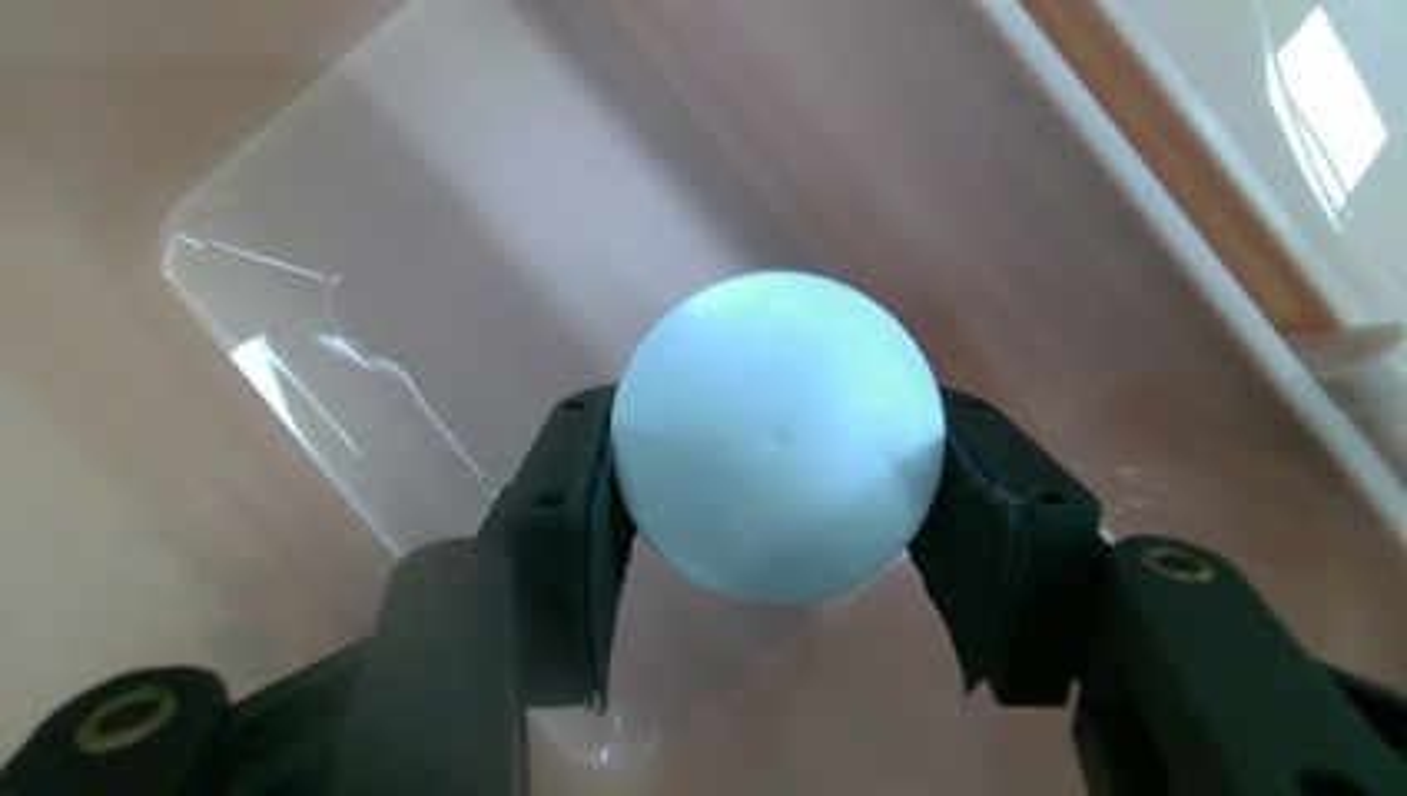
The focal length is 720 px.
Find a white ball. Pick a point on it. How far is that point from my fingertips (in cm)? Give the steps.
Where the fingertips would meet: pixel (759, 439), depth ≈ 11.2 cm
White ball: pixel (778, 426), depth ≈ 8.2 cm
Ahead = object depth - fingertip depth = 8.2 - 11.2 = -3.0 cm
Right of the fingertips ≈ 0.0 cm
Down from the fingertips ≈ -0.3 cm
Distance = √(ahead² + right² + down²) = √((-3.0)² + 0.0² + (-0.3)²) = 3.0 cm
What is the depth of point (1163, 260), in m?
0.08
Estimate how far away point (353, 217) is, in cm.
19.8
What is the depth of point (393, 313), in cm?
20.0
